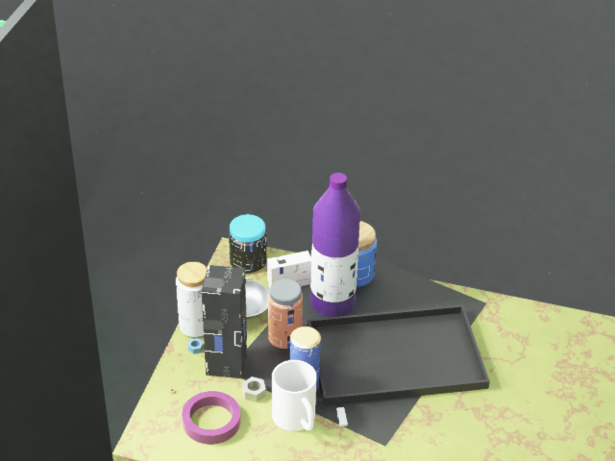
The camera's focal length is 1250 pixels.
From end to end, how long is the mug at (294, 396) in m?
0.12 metres
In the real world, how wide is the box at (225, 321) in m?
0.08 metres
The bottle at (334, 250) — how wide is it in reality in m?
0.08 metres
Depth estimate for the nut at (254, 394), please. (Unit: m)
2.25 metres
